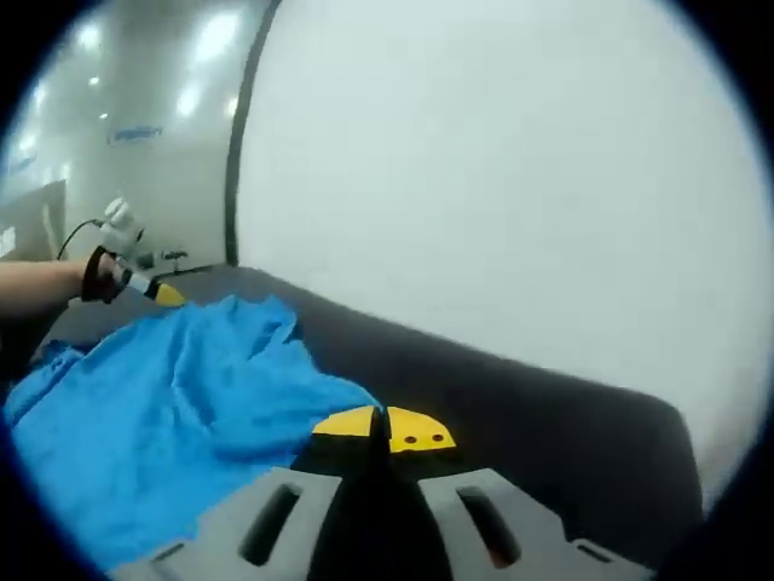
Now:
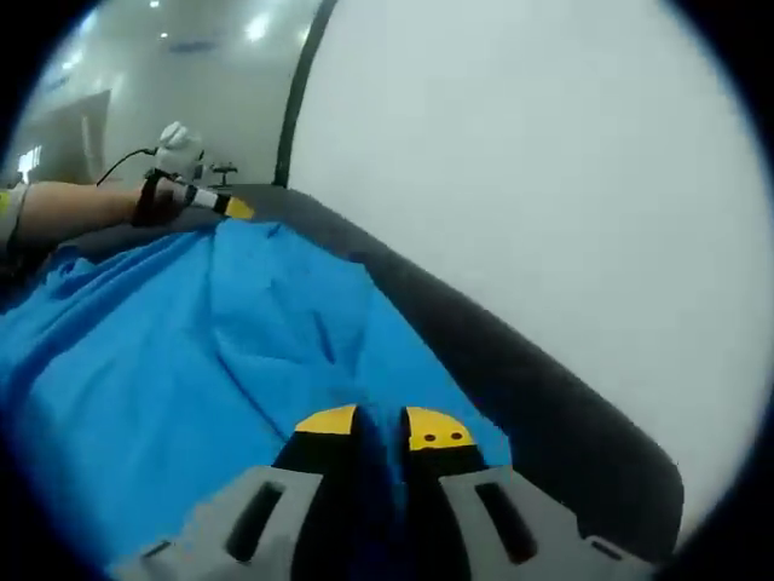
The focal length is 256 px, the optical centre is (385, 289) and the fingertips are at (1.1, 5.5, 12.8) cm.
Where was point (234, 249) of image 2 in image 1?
[200, 324]
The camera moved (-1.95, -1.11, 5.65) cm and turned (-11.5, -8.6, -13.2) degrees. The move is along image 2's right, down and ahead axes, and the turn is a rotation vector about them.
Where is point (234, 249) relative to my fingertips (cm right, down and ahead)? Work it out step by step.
In image 1: (200, 324)
Lens distortion: too large to triangulate
Depth ~ 26.1 cm
Right of the camera ~ -17.8 cm
Down from the camera ~ -4.6 cm
Offset = (right, down, depth) - fingertips = (-17.8, -4.6, 26.1) - (1.1, 5.5, 12.8) = (-18.9, -10.1, 13.3) cm
Between the fingers? no
